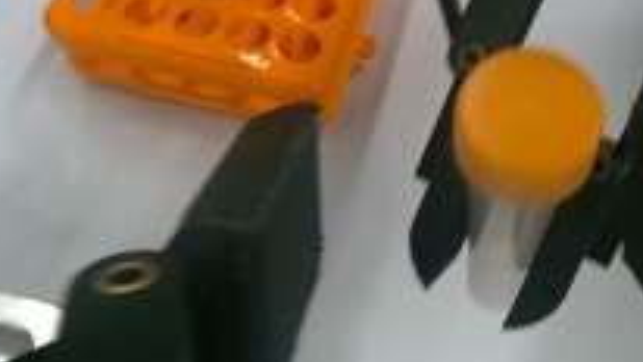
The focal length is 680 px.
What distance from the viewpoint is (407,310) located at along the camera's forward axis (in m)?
0.281

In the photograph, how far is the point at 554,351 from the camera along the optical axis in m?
0.272

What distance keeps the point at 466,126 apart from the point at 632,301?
0.222 meters

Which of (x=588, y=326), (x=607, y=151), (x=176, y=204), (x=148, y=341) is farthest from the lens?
(x=176, y=204)

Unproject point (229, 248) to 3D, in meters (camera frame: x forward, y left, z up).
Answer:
(0.073, 0.009, -0.007)

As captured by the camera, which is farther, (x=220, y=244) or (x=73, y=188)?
(x=73, y=188)

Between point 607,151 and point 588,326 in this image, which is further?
point 588,326

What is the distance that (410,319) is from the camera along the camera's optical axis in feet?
0.917

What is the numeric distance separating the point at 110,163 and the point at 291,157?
0.787 ft

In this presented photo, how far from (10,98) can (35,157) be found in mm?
35

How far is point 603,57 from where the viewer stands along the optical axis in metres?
0.337

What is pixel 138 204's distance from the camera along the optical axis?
30.2 centimetres

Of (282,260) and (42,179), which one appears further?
(42,179)

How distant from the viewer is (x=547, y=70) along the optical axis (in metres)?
0.099

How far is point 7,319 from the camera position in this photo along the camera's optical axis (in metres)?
0.206

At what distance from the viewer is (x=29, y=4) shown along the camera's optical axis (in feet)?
1.151

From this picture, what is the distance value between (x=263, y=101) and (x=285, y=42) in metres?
0.029

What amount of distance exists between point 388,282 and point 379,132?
72 mm

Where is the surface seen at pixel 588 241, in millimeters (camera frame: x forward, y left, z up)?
(128, -52, -12)

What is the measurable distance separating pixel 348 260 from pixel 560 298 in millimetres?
162

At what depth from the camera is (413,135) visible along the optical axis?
1.040ft

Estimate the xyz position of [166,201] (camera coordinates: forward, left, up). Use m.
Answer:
(0.303, 0.065, -0.008)

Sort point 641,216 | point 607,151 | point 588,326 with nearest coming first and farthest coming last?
point 641,216, point 607,151, point 588,326
